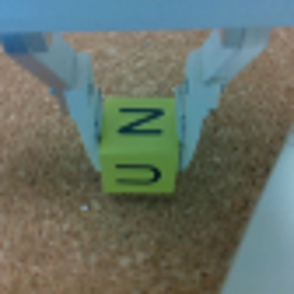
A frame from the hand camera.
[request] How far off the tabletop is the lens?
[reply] Approx. 0.184 meters
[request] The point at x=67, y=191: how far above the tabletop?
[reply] Approx. 0.000 meters
